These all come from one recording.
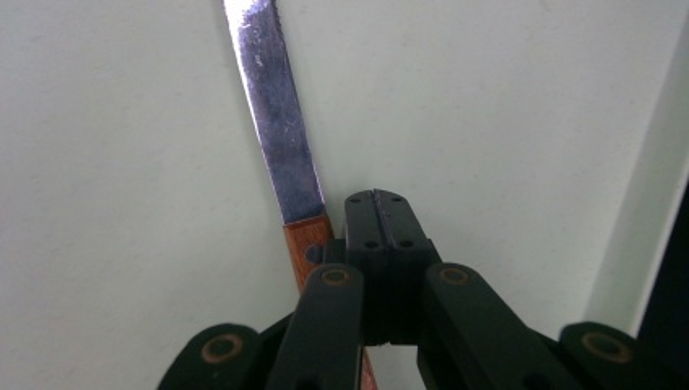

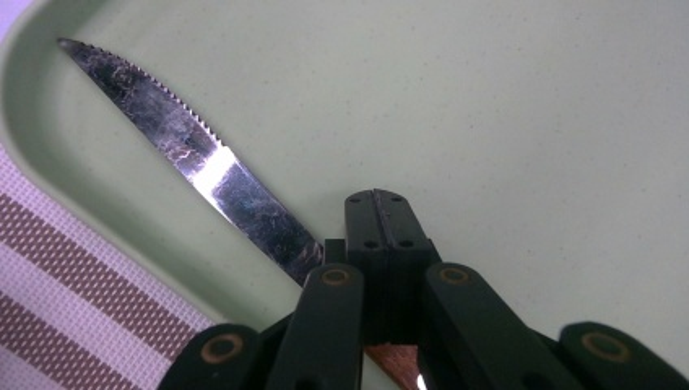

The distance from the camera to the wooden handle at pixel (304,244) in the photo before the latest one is 9.5cm.
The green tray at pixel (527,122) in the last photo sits 12.7cm from the camera.
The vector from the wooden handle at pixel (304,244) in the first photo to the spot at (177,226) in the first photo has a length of 4.2cm.
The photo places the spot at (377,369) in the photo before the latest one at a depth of 10.2cm.
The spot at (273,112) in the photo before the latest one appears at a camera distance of 11.1cm.
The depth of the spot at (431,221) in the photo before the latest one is 12.1cm.
